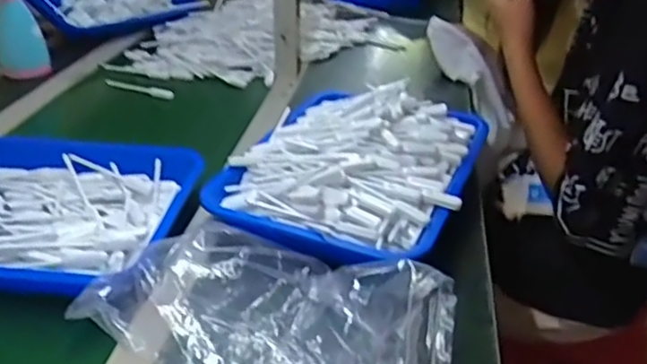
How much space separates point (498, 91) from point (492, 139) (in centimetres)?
8.7

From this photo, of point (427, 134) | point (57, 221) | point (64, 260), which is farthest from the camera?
point (427, 134)

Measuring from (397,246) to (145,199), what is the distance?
307mm

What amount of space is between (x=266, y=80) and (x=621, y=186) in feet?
1.94

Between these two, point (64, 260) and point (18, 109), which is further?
point (18, 109)

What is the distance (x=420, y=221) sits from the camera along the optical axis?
63.9cm

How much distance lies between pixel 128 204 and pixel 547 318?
0.60 meters

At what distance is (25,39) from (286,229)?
688 millimetres

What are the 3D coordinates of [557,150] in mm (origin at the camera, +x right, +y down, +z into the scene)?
(355, -48, 930)

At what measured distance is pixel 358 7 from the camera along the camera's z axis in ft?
4.78

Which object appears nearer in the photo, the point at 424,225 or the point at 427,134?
the point at 424,225

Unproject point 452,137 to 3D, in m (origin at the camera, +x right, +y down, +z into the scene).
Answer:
(0.167, -0.057, 0.795)

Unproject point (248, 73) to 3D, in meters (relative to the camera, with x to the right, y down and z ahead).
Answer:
(-0.133, -0.192, 1.093)

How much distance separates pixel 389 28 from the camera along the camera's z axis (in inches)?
53.45

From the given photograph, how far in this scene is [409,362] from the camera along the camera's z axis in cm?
46.4

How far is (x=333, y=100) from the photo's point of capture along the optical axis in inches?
34.81

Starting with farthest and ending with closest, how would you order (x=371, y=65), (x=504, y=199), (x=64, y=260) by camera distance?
(x=371, y=65) → (x=504, y=199) → (x=64, y=260)

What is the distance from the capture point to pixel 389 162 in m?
0.71

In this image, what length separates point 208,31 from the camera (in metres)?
1.17

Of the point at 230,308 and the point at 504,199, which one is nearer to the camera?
the point at 230,308

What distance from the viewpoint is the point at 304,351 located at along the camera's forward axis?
0.54m

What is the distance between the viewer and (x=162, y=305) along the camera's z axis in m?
0.51

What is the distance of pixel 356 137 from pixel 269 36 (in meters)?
0.49
